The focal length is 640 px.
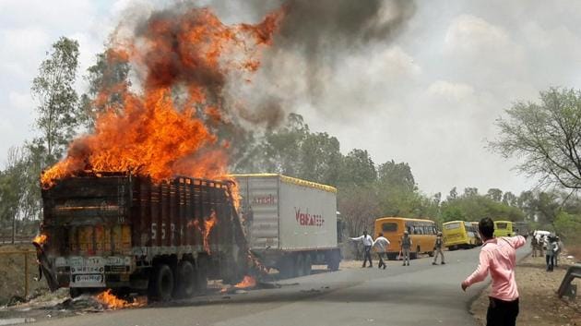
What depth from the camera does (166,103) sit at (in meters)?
15.9

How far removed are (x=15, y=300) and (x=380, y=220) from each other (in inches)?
1043

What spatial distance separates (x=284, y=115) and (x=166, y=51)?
4224 mm

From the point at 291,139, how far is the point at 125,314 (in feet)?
118

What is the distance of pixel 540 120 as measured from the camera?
32031 millimetres

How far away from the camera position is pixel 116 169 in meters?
14.9

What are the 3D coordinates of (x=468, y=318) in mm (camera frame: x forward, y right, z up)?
(11930, 3324, -2901)

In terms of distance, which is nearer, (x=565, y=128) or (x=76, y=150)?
(x=76, y=150)

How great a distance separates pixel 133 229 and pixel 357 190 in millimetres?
49618

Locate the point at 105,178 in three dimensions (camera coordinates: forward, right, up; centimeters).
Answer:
(1451, -421, -36)

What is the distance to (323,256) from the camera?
28.4 meters

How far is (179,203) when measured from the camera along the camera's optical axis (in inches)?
635

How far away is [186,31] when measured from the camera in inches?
627

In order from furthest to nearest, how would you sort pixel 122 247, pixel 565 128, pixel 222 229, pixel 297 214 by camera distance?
pixel 565 128, pixel 297 214, pixel 222 229, pixel 122 247

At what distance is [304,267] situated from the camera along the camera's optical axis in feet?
83.9

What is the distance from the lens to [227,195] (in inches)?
747

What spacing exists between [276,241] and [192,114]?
768 centimetres

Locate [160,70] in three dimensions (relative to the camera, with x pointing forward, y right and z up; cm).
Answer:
(1577, -321, 228)

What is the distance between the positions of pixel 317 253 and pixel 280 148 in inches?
795

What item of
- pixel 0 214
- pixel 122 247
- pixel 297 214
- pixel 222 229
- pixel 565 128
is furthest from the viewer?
pixel 0 214

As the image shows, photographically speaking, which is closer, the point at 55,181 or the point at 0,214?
the point at 55,181

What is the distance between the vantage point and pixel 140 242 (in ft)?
47.5

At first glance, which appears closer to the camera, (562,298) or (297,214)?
(562,298)
